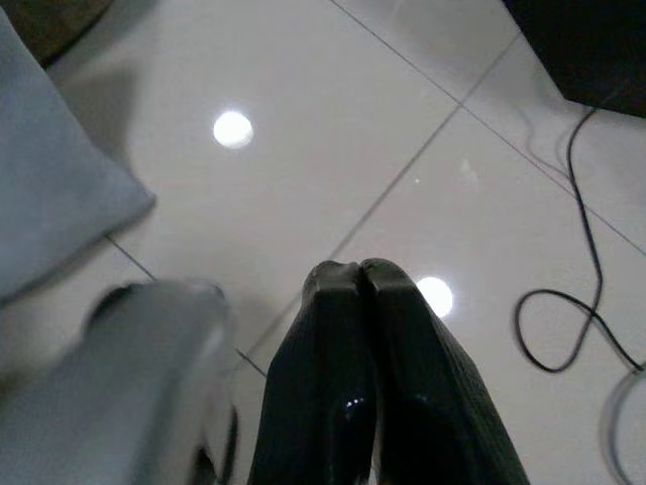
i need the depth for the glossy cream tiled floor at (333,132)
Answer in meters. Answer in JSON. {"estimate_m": 0.688}
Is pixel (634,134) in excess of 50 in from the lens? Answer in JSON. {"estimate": false}
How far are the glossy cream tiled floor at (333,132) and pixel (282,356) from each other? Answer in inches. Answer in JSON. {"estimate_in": 25.6}
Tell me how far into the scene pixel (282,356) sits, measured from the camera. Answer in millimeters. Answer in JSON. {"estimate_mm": 69}
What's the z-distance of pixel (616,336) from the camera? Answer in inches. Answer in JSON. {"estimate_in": 26.9}
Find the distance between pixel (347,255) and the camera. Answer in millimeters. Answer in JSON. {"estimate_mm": 631}
